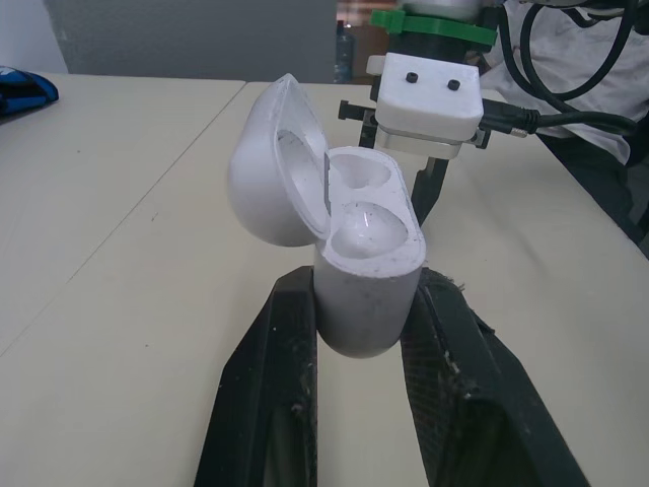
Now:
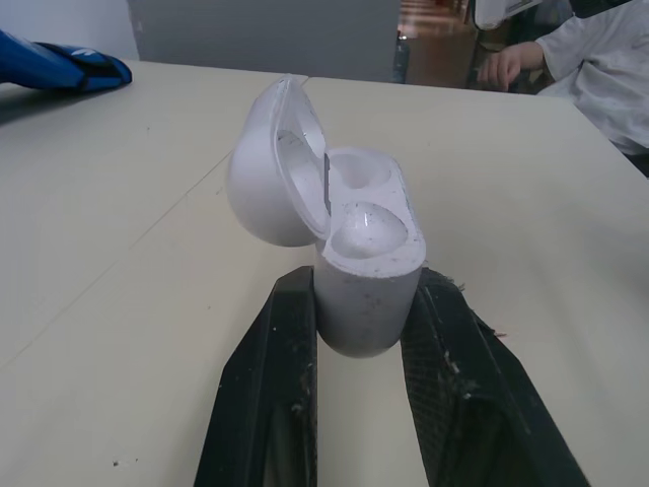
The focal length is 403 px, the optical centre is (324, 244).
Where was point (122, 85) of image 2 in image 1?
[47, 104]
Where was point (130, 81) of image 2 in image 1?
[56, 99]
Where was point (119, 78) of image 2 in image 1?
[43, 96]
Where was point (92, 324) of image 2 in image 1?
[21, 373]
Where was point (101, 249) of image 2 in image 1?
[30, 290]
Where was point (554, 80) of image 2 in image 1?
[490, 67]
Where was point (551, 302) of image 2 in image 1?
[470, 302]
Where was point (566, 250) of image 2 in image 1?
[487, 248]
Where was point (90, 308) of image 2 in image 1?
[19, 356]
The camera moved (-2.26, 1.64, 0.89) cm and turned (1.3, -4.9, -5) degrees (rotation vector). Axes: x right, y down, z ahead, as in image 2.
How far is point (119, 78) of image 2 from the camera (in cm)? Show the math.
In image 1: (43, 96)
Lens distortion: small
Corrected for the turn = (43, 96) rotated by (-1.3, 4.9, 5) degrees = (106, 93)
Shift in y = 93 - 78 = 15 px
Pixels from centre = 93 - 244 = -151 px
Depth = (focal length · move down - pixels from centre · move ahead) / shift = (403 · 1.64 - (-151) · 0.89) / 15 = (660.92 - (-134.39)) / 15 = 795.31 / 15 = 53.0 cm
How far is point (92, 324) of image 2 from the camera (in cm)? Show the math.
In image 1: (21, 373)
Lens distortion: small
Corrected for the turn = (21, 373) rotated by (-1.3, 4.9, 5) degrees = (60, 351)
Shift in x = 60 - 92 = -32 px
Pixels from centre = 60 - 324 = -264 px
Depth = (focal length · move right - pixels from centre · move ahead) / shift = (403 · (-2.26) - (-264) · 0.89) / (-32) = (-910.78 - (-234.96)) / (-32) = -675.82 / (-32) = 21.1 cm
